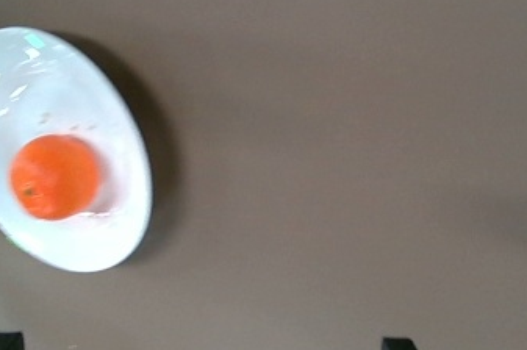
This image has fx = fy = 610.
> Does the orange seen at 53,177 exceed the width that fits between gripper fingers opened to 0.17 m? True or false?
false
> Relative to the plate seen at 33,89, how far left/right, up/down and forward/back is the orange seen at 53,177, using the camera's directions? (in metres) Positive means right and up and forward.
0.03, -0.07, -0.04
